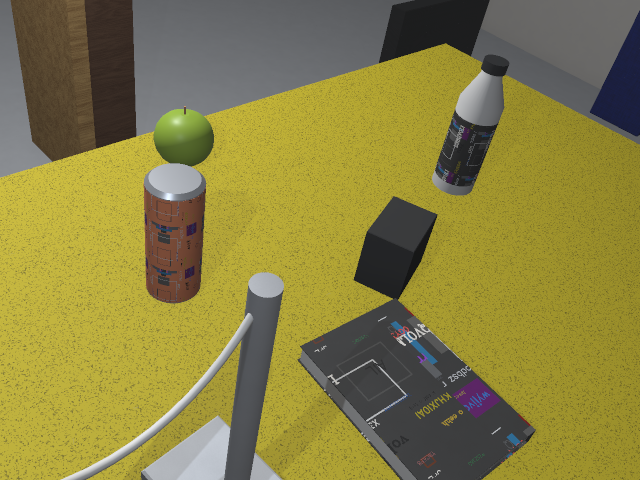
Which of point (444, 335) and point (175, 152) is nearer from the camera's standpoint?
point (444, 335)

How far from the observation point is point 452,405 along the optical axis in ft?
1.826

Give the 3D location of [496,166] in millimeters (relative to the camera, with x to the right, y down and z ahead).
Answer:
(254, -106, 915)

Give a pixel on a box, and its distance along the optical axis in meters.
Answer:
(394,247), 0.635 meters

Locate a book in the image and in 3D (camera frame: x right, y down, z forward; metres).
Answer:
(414, 397), at (0.083, 0.138, 0.556)

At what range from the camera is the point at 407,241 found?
63.8cm

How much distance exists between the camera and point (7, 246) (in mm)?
642

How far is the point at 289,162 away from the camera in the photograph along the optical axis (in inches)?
32.95

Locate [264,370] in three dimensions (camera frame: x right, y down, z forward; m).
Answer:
(-0.031, 0.074, 0.359)

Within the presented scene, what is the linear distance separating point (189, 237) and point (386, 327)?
206 mm

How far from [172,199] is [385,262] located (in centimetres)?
23.1

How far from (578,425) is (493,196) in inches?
13.87

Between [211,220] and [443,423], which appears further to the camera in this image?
[211,220]

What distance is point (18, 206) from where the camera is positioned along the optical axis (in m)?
0.689

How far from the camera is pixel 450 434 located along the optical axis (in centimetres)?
53.4

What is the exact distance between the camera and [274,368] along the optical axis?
1.905 ft

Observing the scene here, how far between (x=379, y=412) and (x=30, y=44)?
1.942 meters

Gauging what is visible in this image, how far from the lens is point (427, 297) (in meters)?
0.685

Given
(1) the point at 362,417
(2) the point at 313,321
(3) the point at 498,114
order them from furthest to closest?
(3) the point at 498,114, (2) the point at 313,321, (1) the point at 362,417
